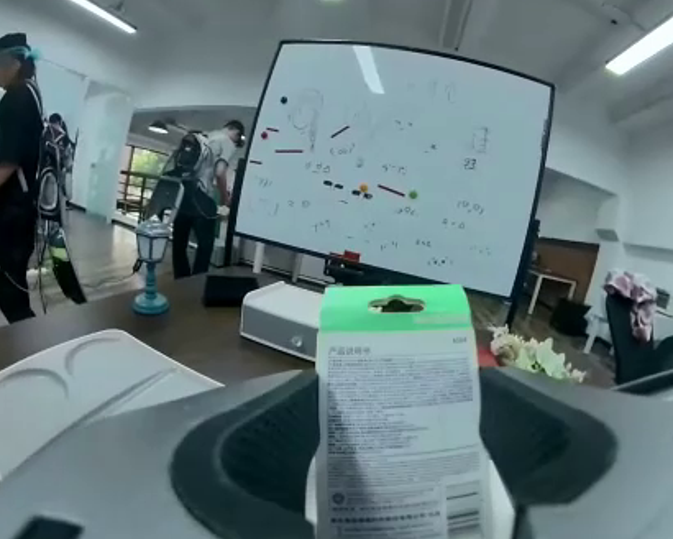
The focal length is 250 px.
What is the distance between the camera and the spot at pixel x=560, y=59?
60.5 in.
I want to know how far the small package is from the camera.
3.5 in.
